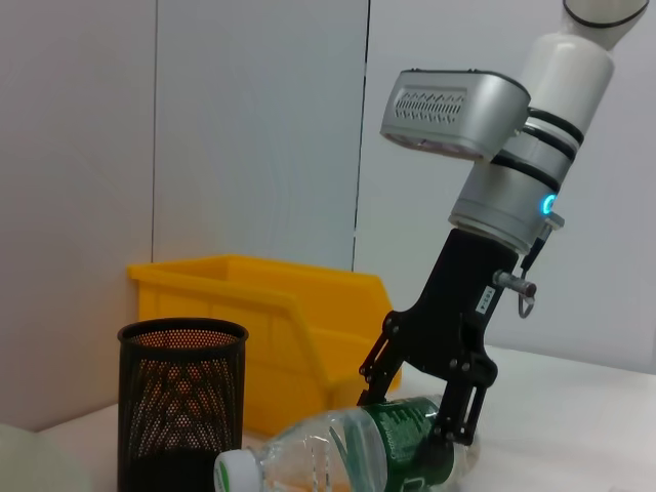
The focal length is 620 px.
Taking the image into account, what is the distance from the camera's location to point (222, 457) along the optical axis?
14.37 inches

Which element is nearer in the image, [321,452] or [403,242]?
[321,452]

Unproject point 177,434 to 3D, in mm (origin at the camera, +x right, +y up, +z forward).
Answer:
(-86, -112, 380)

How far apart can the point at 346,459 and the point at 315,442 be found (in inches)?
0.79

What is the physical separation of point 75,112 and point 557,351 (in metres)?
0.621

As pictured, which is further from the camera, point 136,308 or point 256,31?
point 256,31

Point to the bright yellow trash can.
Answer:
(278, 318)

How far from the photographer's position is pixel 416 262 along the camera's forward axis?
2.864 ft

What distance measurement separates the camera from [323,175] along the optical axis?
82.5 cm

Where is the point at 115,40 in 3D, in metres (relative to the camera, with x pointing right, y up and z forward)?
(-0.168, 0.171, 0.516)

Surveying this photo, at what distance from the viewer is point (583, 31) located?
41.8cm

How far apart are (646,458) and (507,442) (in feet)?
0.348

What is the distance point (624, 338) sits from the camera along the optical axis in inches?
29.89

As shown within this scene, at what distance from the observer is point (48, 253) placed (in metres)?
0.483

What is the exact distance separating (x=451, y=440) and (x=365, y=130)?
0.592 metres

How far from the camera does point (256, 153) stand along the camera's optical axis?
0.695m

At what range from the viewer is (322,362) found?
1.504ft

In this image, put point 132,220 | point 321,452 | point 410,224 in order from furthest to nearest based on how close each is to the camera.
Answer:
point 410,224 → point 132,220 → point 321,452
